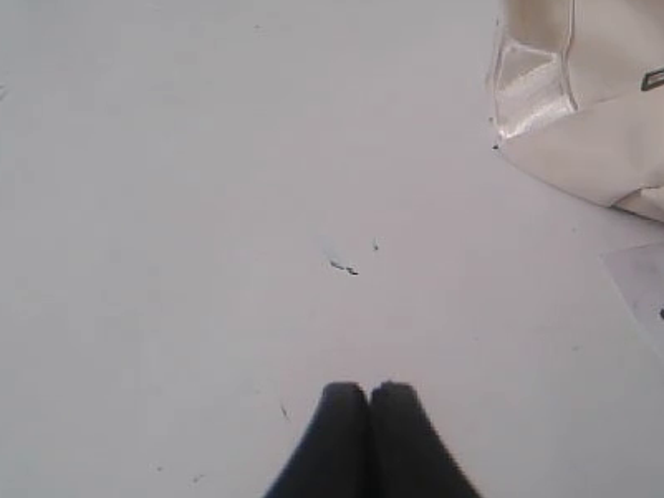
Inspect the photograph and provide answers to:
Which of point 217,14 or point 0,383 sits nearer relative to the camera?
point 0,383

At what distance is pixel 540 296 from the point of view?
11.67 inches

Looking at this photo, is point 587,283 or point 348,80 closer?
point 587,283

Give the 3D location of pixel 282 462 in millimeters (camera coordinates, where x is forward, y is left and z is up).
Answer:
(259, 15, -67)

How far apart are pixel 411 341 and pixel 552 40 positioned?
16.2 cm

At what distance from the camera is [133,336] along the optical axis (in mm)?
308

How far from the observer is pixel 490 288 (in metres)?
0.30

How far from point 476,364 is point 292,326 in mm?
69

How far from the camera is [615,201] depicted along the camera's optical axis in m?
0.32

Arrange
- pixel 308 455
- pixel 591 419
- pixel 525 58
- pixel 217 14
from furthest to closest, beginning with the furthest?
pixel 217 14, pixel 525 58, pixel 591 419, pixel 308 455

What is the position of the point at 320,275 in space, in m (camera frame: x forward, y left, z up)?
(0.319, 0.005, -0.010)

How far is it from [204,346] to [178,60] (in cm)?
22.2

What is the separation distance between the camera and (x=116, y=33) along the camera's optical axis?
0.50m

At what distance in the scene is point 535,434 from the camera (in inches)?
10.00

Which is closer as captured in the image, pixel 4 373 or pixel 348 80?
pixel 4 373

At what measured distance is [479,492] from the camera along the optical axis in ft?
0.79

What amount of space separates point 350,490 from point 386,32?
15.84 inches

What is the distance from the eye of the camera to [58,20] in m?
0.52

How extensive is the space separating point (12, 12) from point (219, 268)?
1.024 ft

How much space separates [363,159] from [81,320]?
5.54 inches

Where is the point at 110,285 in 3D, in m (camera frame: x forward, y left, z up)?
(0.331, 0.089, -0.015)

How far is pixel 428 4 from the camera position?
1.572 feet

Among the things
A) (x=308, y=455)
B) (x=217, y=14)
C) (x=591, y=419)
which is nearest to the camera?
(x=308, y=455)
